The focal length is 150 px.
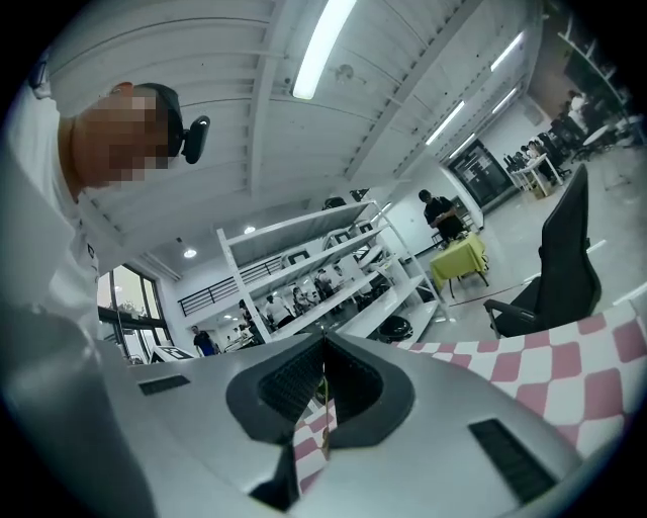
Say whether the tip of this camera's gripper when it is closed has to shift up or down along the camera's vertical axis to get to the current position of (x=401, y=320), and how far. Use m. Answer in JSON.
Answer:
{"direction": "down", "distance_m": 0.675}

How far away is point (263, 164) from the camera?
5.812 ft

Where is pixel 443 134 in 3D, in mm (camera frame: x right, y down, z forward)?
(3157, -3300, 2777)

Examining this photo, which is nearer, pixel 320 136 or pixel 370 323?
pixel 370 323

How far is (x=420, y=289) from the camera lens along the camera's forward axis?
2385mm

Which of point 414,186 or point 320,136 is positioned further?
point 414,186

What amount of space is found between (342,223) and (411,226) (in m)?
4.17

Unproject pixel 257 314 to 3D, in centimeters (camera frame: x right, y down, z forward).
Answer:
(-47.7, 39.8, 99.1)

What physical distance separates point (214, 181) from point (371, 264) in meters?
2.15

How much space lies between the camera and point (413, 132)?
2.50 m

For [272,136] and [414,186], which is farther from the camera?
[414,186]

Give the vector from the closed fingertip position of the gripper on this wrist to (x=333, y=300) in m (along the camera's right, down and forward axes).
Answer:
(0.077, 0.316, 1.166)

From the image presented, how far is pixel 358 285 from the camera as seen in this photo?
1.41m

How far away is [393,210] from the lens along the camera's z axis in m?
5.42

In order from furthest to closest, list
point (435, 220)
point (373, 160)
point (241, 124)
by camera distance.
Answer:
point (373, 160) → point (435, 220) → point (241, 124)

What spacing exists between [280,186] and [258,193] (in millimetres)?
452

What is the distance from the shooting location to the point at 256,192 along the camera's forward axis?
188.4cm

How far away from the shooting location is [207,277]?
5.81 metres

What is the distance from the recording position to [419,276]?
1.87 m

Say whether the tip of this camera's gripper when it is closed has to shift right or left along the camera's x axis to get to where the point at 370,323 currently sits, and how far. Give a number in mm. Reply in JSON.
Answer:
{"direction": "right", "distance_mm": 452}

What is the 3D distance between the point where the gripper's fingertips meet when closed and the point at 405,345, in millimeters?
633

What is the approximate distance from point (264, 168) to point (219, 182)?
0.62 m

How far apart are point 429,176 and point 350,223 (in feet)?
12.58

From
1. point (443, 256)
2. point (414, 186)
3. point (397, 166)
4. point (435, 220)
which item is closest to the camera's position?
point (443, 256)

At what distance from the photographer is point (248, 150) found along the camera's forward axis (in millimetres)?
1409

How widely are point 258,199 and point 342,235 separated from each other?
1.32 m

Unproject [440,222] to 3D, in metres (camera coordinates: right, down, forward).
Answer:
(1.862, -0.575, 2.094)
